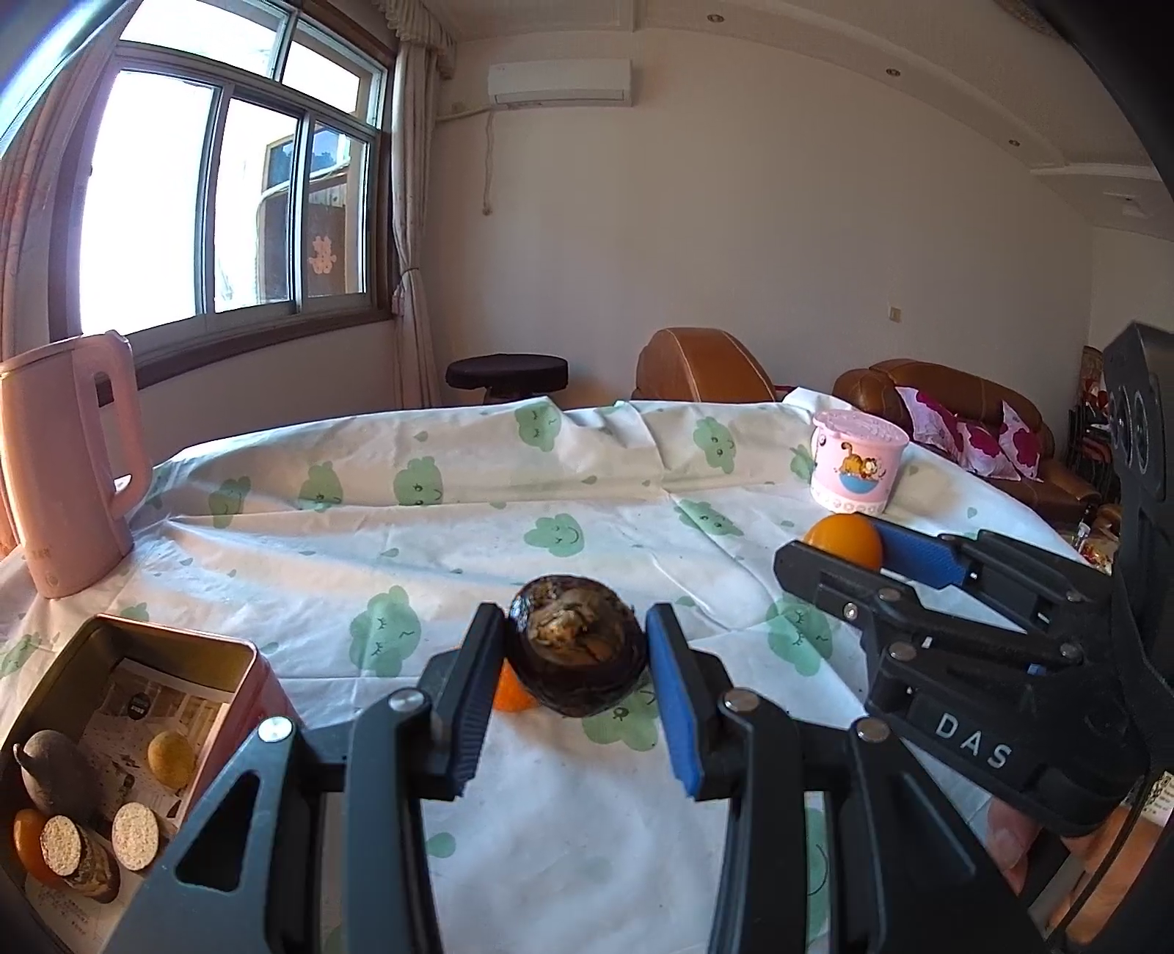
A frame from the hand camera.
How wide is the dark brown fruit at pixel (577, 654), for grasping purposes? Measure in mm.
That'd be about 35 mm.

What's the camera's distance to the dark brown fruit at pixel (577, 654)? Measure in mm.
I'd say 105 mm.

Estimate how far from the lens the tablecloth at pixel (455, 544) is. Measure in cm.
It's about 32.1 cm away.

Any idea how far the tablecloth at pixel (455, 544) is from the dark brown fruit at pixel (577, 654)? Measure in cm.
Close to 23.3 cm.

